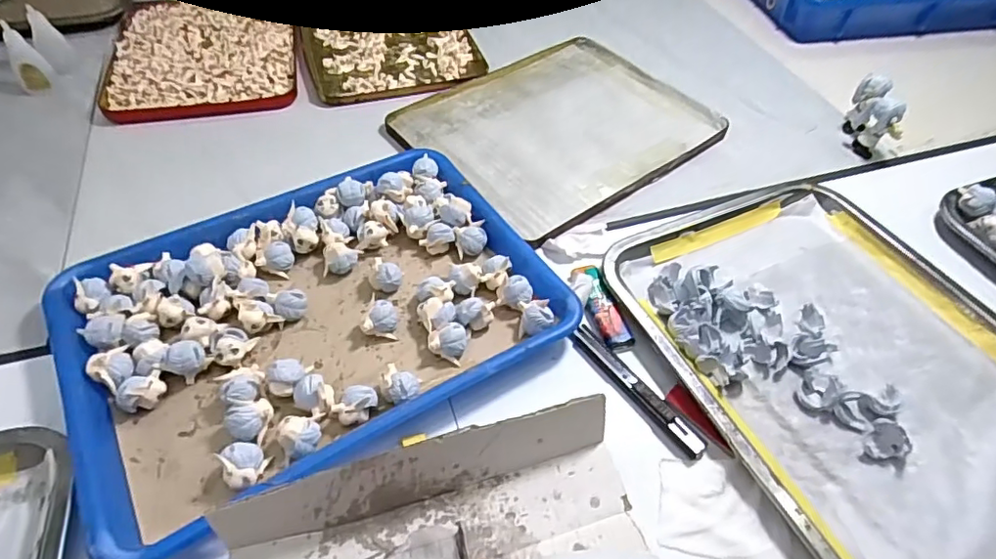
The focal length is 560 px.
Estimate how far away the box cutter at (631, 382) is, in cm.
39.7
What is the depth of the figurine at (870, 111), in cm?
57.8
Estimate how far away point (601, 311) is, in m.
0.436
